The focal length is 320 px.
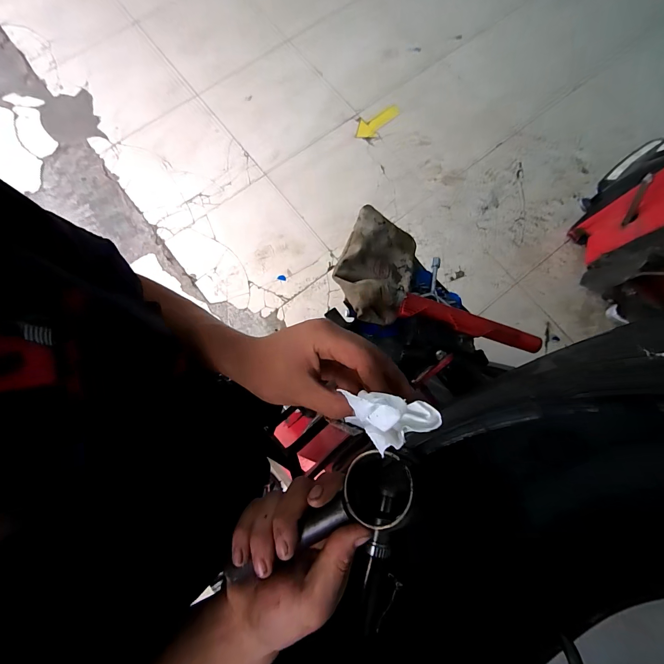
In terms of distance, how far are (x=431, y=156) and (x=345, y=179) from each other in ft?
1.50

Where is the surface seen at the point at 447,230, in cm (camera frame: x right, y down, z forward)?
(57.3, -50.4, 160.3)

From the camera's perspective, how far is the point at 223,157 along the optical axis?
164.8 cm

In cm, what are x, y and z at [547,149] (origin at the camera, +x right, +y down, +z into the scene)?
(112.5, -95.2, 168.0)

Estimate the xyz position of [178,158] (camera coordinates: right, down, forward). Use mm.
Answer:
(-781, -884, 1642)

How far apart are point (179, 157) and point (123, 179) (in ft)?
0.95

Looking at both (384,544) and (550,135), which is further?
(550,135)

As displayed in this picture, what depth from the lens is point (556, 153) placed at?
1.67m

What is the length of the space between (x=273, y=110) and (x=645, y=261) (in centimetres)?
187.2

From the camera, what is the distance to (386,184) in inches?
65.34

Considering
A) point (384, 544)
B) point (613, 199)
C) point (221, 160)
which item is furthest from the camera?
point (221, 160)

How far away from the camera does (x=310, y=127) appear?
69.27 inches

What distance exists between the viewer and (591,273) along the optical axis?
1.42 m

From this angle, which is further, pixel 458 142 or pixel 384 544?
pixel 458 142

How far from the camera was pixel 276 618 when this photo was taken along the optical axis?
20.2 centimetres

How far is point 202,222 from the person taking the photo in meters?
1.60

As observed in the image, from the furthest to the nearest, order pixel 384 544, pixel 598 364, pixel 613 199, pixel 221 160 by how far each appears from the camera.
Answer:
pixel 221 160
pixel 613 199
pixel 384 544
pixel 598 364

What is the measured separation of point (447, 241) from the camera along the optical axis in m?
1.59

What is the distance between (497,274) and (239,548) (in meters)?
1.62

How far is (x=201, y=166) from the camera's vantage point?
5.374 ft

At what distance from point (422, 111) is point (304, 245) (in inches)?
38.10

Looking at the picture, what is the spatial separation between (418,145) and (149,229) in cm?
142.0

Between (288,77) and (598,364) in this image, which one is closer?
(598,364)
